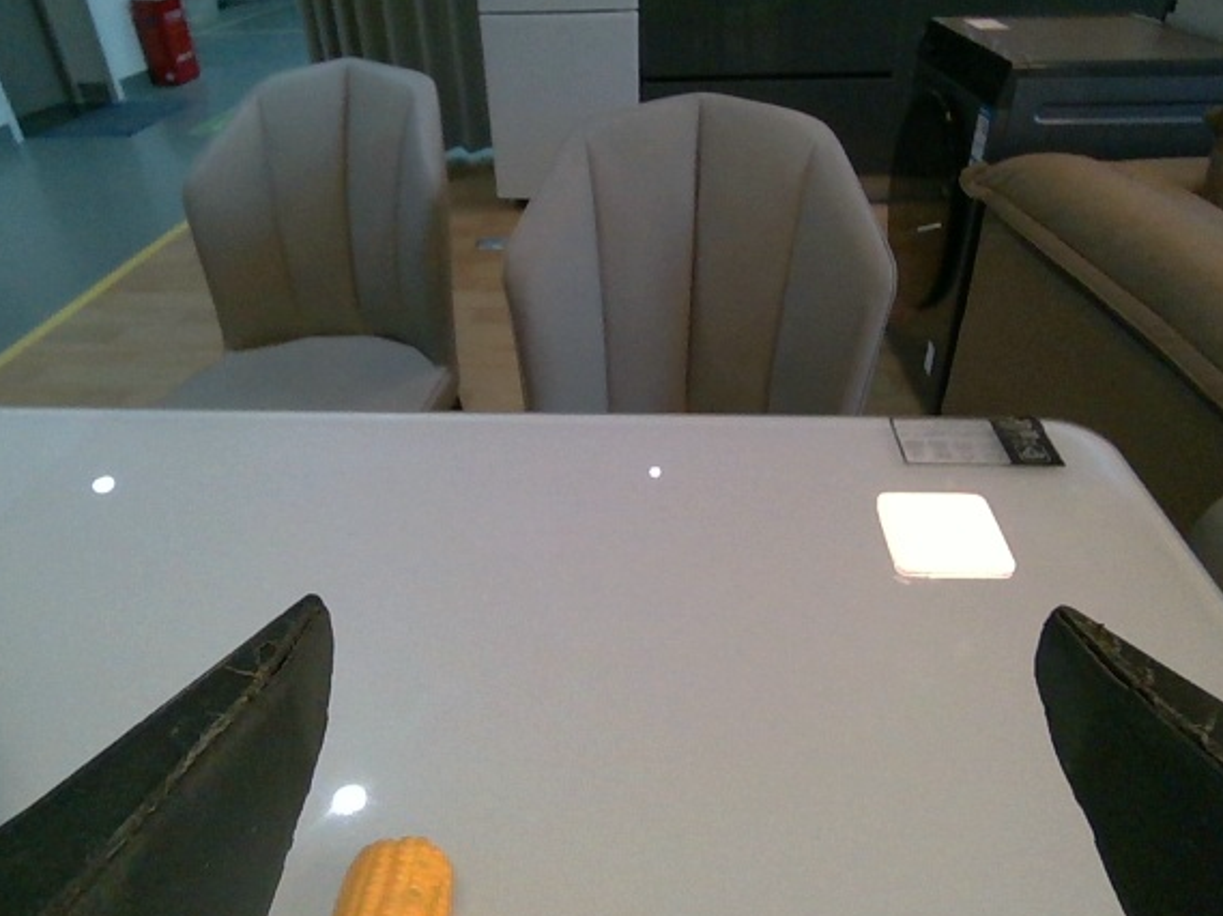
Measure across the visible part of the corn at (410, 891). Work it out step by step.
Actual size ≈ 4.9 cm
Edge pixels: (340, 891), (452, 891)
Size in pixels = 452 - 340 = 112 px
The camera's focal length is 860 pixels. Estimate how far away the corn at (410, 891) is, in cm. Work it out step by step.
Depth = focal length × actual size / size in pixels = 860 × 4.9 / 112 = 37.6 cm
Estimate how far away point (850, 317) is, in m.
0.91
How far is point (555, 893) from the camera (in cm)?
42.1
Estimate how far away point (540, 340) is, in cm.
97.9
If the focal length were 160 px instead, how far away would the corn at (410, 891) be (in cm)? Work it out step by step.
Depth = focal length × actual size / size in pixels = 160 × 4.9 / 112 = 7.0 cm
